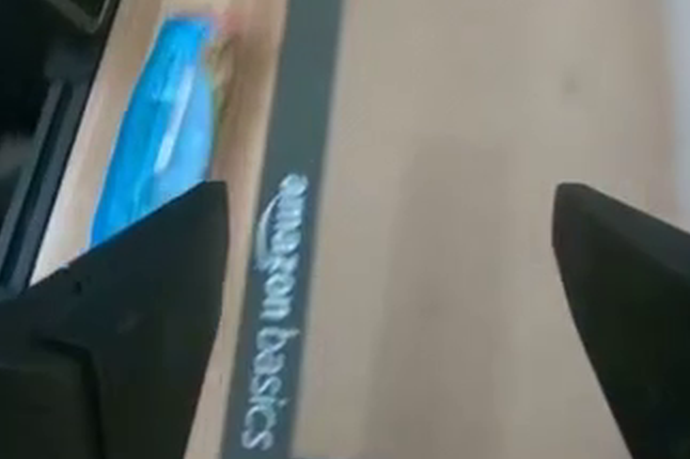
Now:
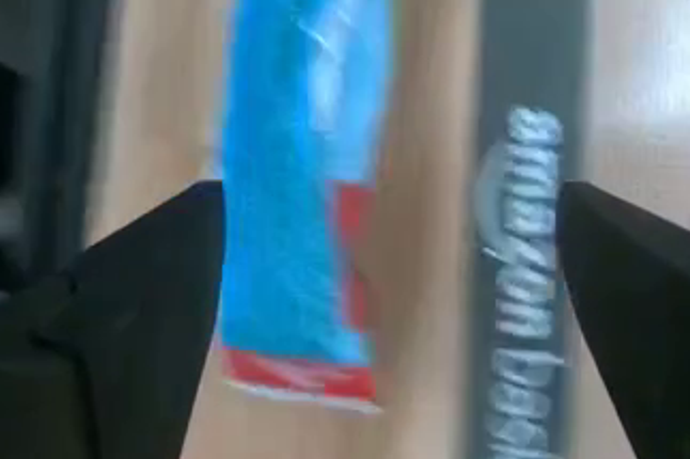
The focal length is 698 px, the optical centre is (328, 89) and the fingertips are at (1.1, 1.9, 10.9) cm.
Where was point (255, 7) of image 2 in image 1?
[137, 108]
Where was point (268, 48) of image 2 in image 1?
[140, 128]
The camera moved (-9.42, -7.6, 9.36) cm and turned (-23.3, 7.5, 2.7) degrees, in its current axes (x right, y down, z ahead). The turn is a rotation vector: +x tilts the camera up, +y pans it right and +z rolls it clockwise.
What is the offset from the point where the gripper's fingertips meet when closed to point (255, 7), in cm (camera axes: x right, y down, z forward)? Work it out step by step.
Same point in image 1: (137, 108)
Lens distortion: small
With the camera's turn undone = (137, 108) rotated by (23.3, -7.5, -2.7) degrees = (8, -183)
Parallax in x = 8 − 255 = -247 px
Pixels from centre = 8 − 328 = -320 px
Depth = (focal length × move right − pixels from centre × move ahead) / parallax = (698 × (-9.42) − (-320) × 9.36) / (-247) = (-6575.16 − (-2995.2)) / (-247) = -3579.96 / (-247) = 14.5 cm
Right of the camera = (x − centre x) × depth / focal length = (255 − 328) × 14.5 / 698 = -1.5 cm
Down from the camera = (y − centre y) × depth / focal length = (7 − 89) × 14.5 / 698 = -1.7 cm
Offset = (right, down, depth) − fingertips = (-1.5, -1.7, 14.5) − (1.1, 1.9, 10.9) = (-2.6, -3.6, 3.6) cm
Would the fingertips close on that exact spot? no
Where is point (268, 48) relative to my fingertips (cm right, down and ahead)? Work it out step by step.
Same point in image 1: (140, 128)
Lens distortion: small
With the camera's turn undone = (140, 128) rotated by (23.3, -7.5, -2.7) degrees = (16, -159)
Parallax in x = 16 − 268 = -252 px
Pixels from centre = 16 − 328 = -312 px
Depth = (focal length × move right − pixels from centre × move ahead) / parallax = (698 × (-9.42) − (-312) × 9.36) / (-252) = (-6575.16 − (-2920.32)) / (-252) = -3654.84 / (-252) = 14.5 cm
Right of the camera = (x − centre x) × depth / focal length = (268 − 328) × 14.5 / 698 = -1.2 cm
Down from the camera = (y − centre y) × depth / focal length = (48 − 89) × 14.5 / 698 = -0.9 cm
Offset = (right, down, depth) − fingertips = (-1.2, -0.9, 14.5) − (1.1, 1.9, 10.9) = (-2.3, -2.8, 3.6) cm
Would the fingertips close on that exact spot? no
